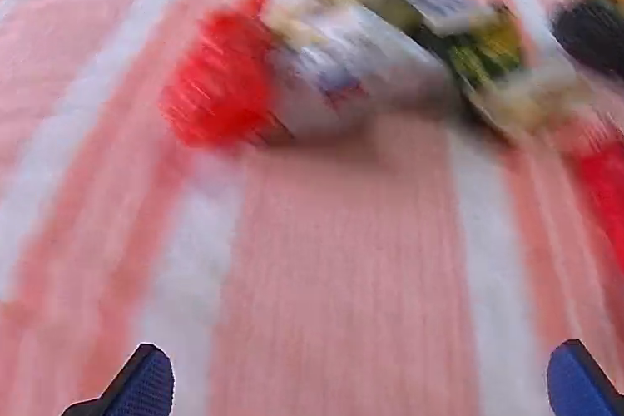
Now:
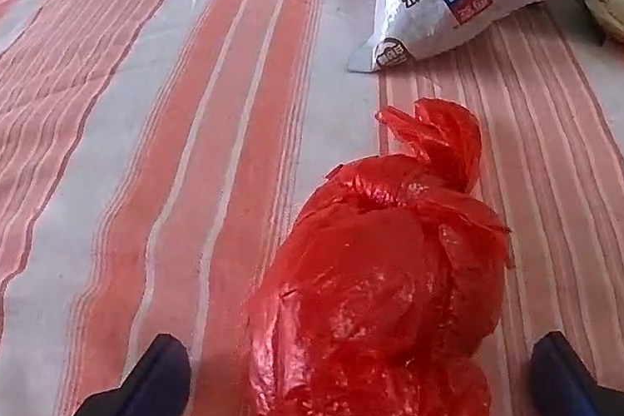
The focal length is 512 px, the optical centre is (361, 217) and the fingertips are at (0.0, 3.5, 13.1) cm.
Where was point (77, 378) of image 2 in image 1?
out of view
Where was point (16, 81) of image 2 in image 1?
out of view
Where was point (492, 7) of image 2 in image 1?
[366, 98]
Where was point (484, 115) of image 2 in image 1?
[344, 192]
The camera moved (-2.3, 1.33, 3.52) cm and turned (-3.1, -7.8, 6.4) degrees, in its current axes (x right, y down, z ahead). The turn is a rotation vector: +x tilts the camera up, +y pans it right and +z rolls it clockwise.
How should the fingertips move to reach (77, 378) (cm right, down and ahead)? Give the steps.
Same point in image 1: out of view, so can't triangulate
Estimated depth ≈ 11.1 cm
Right of the camera ≈ -7.2 cm
Down from the camera ≈ 4.1 cm
From the fingertips = (right, down, depth) − fingertips = (-7.2, 4.1, 11.1) − (0.0, 3.5, 13.1) = (-7.2, 0.6, -2.0) cm
Between the fingers? no
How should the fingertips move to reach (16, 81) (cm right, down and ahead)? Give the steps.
Same point in image 1: out of view, so can't triangulate
Estimated depth ≈ 19.1 cm
Right of the camera ≈ -15.9 cm
Down from the camera ≈ -6.3 cm
From the fingertips = (right, down, depth) − fingertips = (-15.9, -6.3, 19.1) − (0.0, 3.5, 13.1) = (-15.9, -9.8, 6.0) cm
Between the fingers? no
